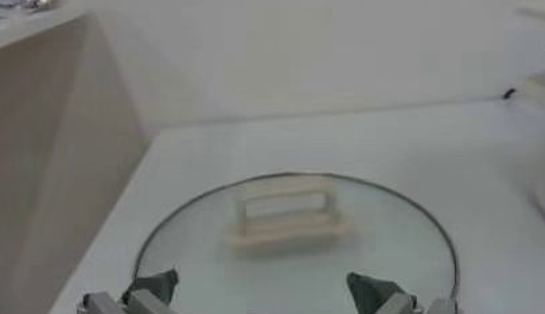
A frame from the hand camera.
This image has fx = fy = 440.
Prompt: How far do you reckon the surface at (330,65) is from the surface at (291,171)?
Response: 207 mm.

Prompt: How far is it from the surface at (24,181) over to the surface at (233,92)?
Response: 412 mm.

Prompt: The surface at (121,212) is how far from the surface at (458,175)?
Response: 382 mm.

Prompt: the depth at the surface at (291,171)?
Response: 547 mm.

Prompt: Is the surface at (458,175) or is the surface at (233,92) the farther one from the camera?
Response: The surface at (233,92).

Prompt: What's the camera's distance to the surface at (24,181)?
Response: 761 mm.

